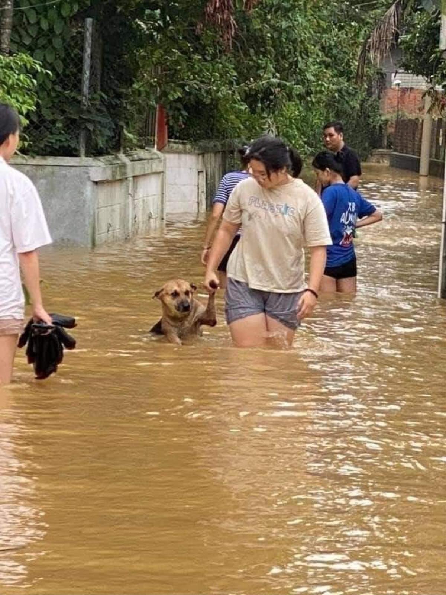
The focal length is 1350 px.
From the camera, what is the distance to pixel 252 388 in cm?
841

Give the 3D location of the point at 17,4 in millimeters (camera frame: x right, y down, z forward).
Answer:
(-2557, -3637, 16750)

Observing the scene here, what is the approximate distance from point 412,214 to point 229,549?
20.5 meters

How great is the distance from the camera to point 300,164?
1027 centimetres

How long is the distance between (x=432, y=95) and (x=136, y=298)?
13019mm

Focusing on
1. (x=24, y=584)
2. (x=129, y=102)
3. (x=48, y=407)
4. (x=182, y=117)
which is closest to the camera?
(x=24, y=584)

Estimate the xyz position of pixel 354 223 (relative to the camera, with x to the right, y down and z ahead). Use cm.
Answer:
(123, -69, 1259)

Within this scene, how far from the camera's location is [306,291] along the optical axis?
855cm

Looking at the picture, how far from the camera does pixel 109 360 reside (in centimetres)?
947

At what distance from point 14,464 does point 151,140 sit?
53.2ft

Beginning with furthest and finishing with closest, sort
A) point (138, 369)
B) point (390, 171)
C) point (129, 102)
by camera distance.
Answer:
point (390, 171) → point (129, 102) → point (138, 369)

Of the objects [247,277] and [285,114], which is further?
[285,114]

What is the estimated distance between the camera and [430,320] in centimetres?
1219

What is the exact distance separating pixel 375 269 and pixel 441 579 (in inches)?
450

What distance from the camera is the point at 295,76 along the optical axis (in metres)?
22.9

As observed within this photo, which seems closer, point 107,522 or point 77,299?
point 107,522

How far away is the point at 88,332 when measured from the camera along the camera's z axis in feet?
35.2

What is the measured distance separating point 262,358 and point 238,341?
20 cm

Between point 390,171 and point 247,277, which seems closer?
point 247,277

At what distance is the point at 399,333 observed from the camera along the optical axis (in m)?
11.3

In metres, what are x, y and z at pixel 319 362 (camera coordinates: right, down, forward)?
(0.68, 0.46, 9.61)

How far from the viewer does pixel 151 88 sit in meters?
21.5

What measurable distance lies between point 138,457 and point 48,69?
11.2 meters
